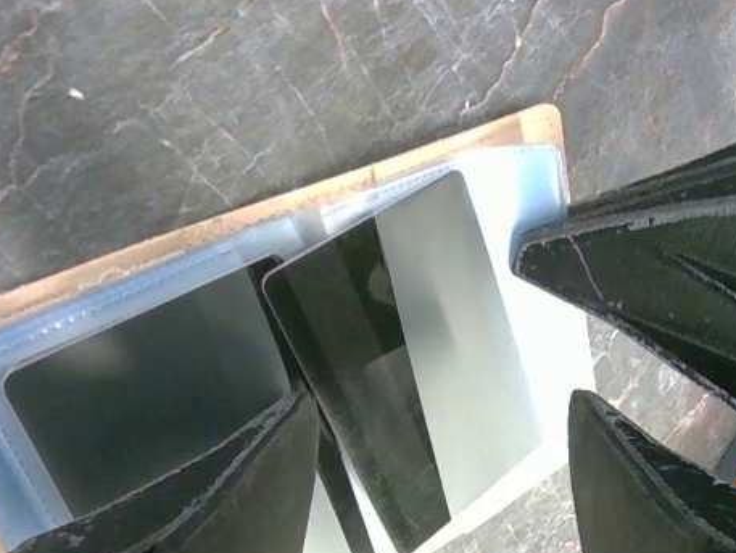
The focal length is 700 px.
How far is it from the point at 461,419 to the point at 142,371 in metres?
0.085

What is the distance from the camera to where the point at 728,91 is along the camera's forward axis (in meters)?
0.225

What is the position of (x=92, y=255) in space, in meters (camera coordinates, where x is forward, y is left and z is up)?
(0.134, 0.050, 0.004)

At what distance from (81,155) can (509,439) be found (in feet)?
0.432

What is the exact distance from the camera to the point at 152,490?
0.095 metres

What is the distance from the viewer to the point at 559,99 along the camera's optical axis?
0.611ft

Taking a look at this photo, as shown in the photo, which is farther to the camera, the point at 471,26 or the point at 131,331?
the point at 471,26

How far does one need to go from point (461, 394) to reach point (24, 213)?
0.109 m

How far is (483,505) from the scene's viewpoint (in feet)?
0.649

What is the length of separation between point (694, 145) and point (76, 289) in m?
0.188

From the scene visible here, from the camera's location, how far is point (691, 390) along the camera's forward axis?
0.802 feet

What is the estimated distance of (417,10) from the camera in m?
0.160

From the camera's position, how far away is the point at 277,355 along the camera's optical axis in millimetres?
151

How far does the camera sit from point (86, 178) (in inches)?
5.19

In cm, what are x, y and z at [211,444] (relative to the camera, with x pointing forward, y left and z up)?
(14.7, 3.2, -3.5)

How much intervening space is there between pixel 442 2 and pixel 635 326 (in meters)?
0.088

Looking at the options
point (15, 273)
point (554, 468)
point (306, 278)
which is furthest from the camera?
point (554, 468)

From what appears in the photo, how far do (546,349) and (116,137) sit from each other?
0.126 m

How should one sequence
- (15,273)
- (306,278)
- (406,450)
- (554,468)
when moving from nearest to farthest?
(15,273), (306,278), (406,450), (554,468)

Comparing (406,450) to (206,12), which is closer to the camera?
(206,12)

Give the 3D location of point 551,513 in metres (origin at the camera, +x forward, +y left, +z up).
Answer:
(0.215, -0.059, -0.076)

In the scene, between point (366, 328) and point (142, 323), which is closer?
point (142, 323)

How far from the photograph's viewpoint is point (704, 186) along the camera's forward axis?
0.454 ft
